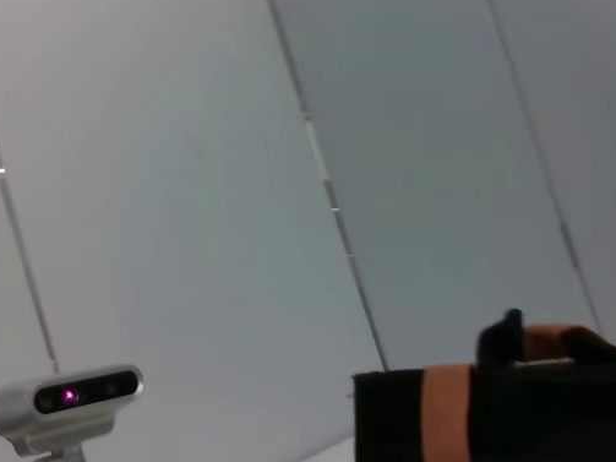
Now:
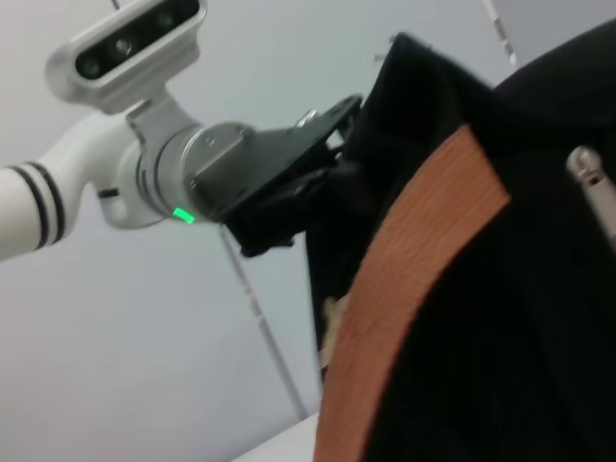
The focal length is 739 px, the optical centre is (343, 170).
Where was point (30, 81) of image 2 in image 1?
out of view
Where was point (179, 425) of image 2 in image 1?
out of view
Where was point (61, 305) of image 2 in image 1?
out of view
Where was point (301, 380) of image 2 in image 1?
out of view
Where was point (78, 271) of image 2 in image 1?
out of view
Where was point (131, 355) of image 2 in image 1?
out of view
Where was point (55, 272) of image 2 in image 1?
out of view
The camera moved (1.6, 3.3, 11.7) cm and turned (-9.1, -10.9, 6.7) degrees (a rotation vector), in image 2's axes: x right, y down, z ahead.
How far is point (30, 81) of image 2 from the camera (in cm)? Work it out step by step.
In image 1: out of view, so can't triangulate
Estimated depth: about 78.7 cm
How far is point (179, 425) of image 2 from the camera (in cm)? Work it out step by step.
In image 1: out of view, so can't triangulate
Estimated depth: about 81.2 cm
